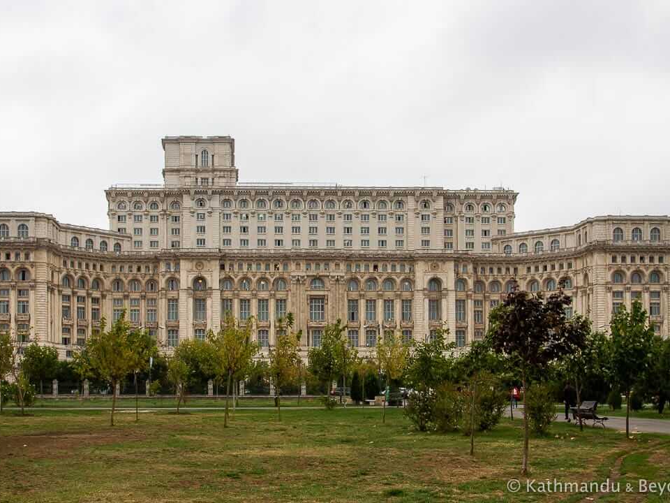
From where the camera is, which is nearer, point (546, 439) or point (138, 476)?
point (138, 476)

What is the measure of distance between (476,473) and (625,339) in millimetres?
17592

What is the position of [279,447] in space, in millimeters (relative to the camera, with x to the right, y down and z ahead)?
(-2409, 8499, 40469)

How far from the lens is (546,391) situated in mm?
46811

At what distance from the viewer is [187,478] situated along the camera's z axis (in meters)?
30.0

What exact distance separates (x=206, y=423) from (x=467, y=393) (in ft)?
61.0

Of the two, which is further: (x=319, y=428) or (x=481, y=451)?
(x=319, y=428)

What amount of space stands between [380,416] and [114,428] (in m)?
22.3

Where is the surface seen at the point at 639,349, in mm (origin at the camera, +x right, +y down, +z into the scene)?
(14823, 4774, 45622)

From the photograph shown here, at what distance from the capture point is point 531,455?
3680 cm

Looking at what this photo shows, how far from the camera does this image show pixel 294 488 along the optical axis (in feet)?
90.8

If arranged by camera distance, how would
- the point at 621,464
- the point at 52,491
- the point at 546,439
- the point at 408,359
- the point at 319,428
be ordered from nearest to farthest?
the point at 52,491 → the point at 621,464 → the point at 546,439 → the point at 319,428 → the point at 408,359

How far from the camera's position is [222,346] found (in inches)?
2405

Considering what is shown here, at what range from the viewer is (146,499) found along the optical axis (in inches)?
1009

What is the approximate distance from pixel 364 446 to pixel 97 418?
2801 cm

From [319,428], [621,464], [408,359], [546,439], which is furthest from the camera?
[408,359]

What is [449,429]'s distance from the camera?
162 feet

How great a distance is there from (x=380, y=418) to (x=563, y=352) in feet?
109

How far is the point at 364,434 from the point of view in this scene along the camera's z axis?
4824cm

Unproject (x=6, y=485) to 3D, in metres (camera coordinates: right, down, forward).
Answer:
(-10.01, 7.12, 28.31)

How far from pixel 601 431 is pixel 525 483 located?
24.0 meters

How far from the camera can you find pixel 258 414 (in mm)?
70799

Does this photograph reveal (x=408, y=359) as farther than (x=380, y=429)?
Yes
